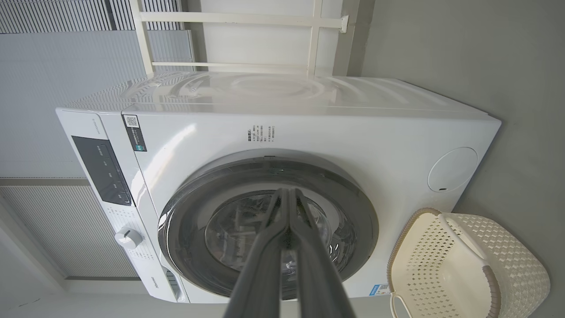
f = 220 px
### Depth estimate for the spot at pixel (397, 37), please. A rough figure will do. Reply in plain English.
Its depth is about 28 in.

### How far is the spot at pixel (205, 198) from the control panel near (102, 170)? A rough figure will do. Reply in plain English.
It's about 8 in.

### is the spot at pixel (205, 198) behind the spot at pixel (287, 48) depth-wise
No.

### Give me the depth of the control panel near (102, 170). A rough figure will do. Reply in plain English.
About 15 in from the camera.

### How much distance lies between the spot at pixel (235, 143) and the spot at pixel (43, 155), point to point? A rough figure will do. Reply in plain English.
They're about 58 in apart.

